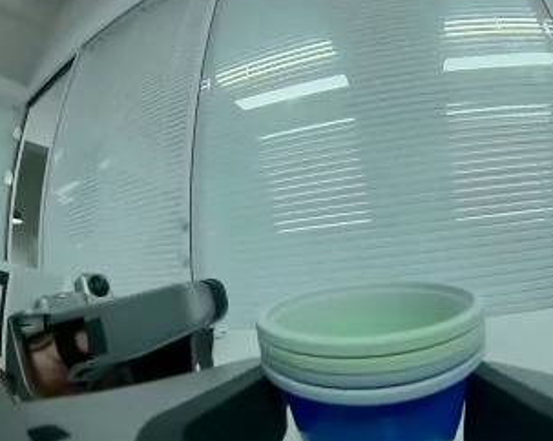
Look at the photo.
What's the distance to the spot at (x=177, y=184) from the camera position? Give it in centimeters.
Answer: 88.1cm
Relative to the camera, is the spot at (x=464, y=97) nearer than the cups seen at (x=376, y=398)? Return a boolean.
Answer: false
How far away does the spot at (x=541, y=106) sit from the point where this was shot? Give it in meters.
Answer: 0.424m
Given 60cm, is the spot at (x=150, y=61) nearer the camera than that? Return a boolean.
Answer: false
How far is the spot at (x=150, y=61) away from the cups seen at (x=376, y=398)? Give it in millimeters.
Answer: 1385mm
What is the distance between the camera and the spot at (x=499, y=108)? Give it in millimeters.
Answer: 478mm
